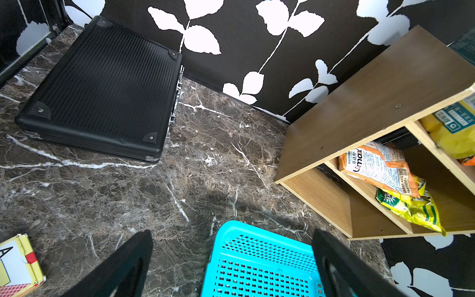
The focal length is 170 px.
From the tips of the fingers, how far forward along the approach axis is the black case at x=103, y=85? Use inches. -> 10.5 inches more.
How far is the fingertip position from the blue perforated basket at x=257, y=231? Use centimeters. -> About 19.8 centimeters from the blue perforated basket at x=257, y=231.
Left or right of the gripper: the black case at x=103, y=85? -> That's left.
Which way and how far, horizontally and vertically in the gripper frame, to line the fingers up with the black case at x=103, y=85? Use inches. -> The in-plane displacement from the gripper axis to the black case at x=103, y=85 amounts to 9.7 inches left and 1.5 inches up.
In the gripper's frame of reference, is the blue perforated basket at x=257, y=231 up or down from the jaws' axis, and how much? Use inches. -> The gripper's vertical error to the blue perforated basket at x=257, y=231, expressed in its own frame, is 6.0 inches down.
